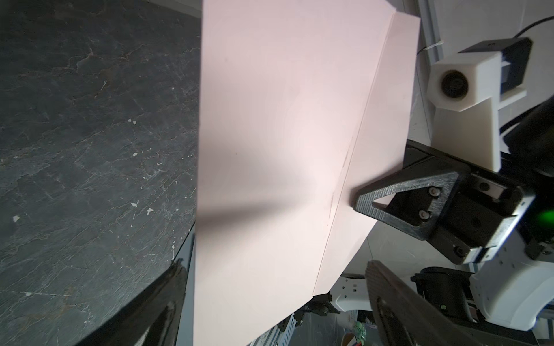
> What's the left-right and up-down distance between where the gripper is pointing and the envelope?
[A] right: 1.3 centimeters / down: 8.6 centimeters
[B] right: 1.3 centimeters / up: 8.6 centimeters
B
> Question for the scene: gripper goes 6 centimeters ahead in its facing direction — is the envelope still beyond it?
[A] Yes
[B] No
B
